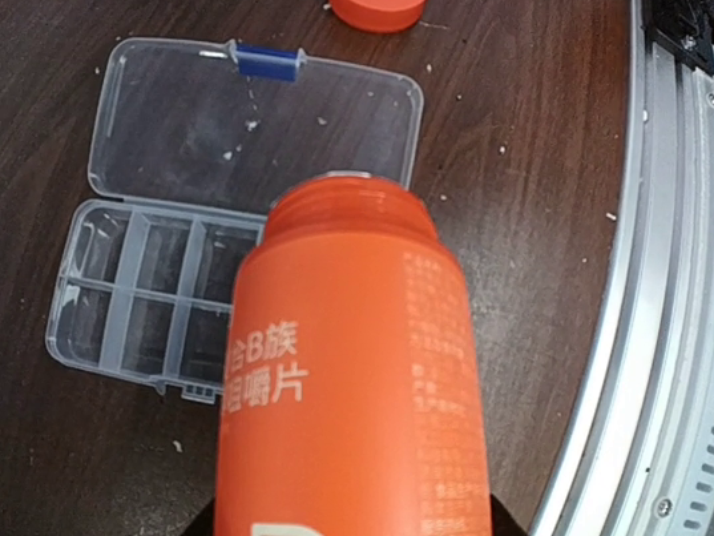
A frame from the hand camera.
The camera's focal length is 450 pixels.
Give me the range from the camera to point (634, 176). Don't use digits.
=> twenty-one centimetres
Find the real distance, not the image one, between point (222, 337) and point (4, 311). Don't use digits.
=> ten centimetres
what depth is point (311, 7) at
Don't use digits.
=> twenty-one centimetres
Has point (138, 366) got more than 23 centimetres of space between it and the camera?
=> no
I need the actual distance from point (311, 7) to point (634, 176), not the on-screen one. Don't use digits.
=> twenty centimetres
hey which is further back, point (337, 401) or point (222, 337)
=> point (222, 337)
